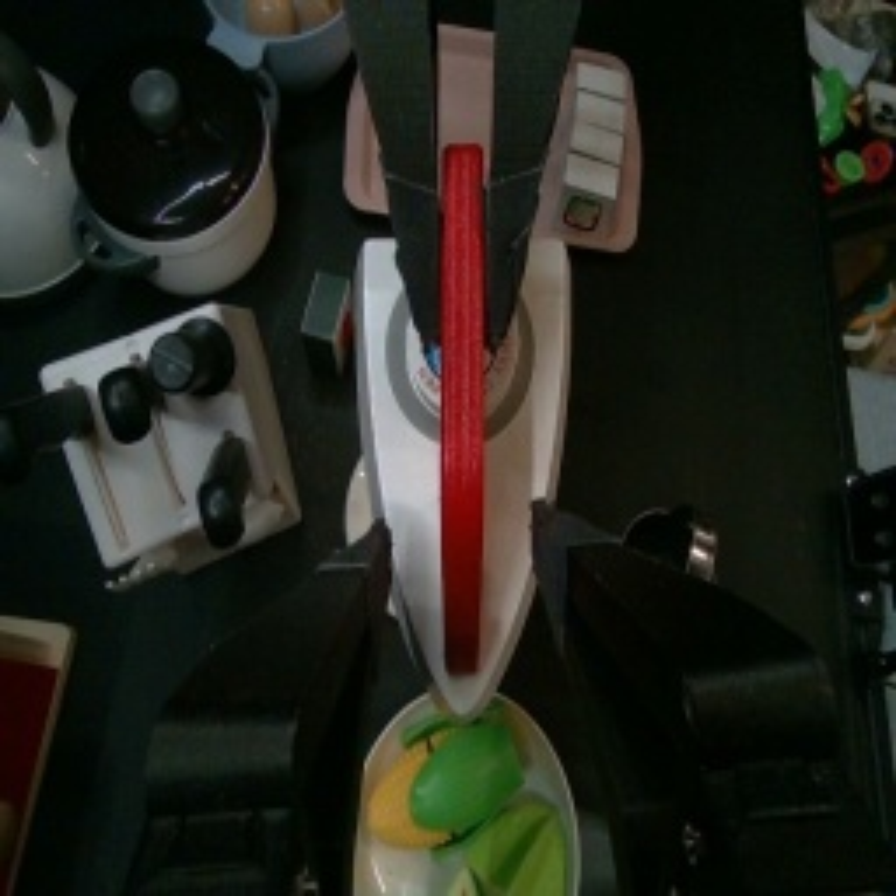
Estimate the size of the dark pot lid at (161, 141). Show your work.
Actual span ≈ 10.0 cm
Edge pixels: (71, 141), (264, 141)
Span in the image = 264 − 71 = 193 px
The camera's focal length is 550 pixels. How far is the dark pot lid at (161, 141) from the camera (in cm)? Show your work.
Depth = focal length × actual span ÷ span in the image = 550 × 10.0 ÷ 193 = 28.5 cm
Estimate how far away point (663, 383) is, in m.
0.359
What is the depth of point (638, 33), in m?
0.434
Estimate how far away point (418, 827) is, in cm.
26.3
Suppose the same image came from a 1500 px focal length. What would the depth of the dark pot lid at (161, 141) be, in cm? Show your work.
Depth = focal length × actual span ÷ span in the image = 1500 × 10.0 ÷ 193 = 77.7 cm
